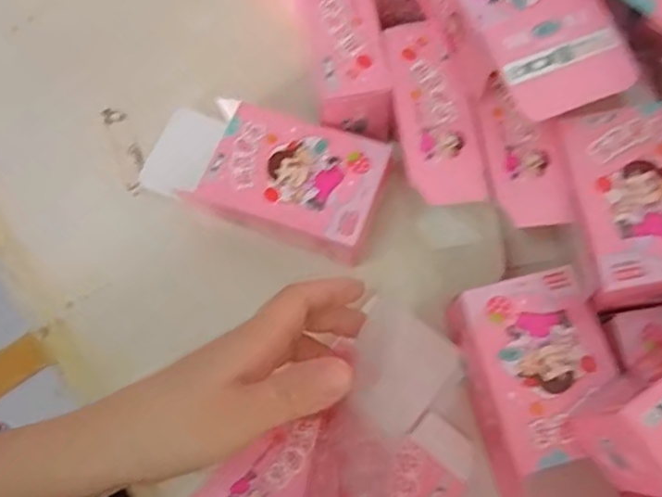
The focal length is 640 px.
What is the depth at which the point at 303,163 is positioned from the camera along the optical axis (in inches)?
15.73

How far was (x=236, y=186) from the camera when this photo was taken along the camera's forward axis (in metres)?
0.397

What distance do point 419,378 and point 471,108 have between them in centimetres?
16.7

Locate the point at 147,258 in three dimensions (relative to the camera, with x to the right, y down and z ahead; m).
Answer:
(-0.121, 0.007, 0.430)

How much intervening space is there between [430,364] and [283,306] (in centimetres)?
12.7

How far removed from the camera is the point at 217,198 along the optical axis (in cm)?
39.9

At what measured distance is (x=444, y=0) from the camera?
14.58 inches

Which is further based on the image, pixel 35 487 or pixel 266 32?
pixel 266 32

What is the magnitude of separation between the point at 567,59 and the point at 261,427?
24.5 centimetres

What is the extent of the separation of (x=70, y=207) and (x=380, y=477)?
276 millimetres

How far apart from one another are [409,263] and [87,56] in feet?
0.940

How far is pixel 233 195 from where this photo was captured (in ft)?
1.301

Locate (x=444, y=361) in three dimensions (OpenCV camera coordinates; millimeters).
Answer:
(71, 70, 390)

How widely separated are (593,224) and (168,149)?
0.286 metres

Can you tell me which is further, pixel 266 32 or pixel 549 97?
pixel 266 32

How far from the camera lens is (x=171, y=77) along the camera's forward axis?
1.568 ft

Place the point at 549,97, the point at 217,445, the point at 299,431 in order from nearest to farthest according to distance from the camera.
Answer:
the point at 217,445 < the point at 549,97 < the point at 299,431

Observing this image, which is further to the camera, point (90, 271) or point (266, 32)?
point (266, 32)

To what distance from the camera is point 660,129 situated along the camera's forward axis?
1.133ft

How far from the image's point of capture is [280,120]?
0.413 meters

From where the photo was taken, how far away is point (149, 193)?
1.459ft

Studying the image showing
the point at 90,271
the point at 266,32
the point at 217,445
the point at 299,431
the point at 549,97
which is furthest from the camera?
the point at 266,32

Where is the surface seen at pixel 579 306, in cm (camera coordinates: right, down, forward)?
(14.3, 3.3, 35.7)
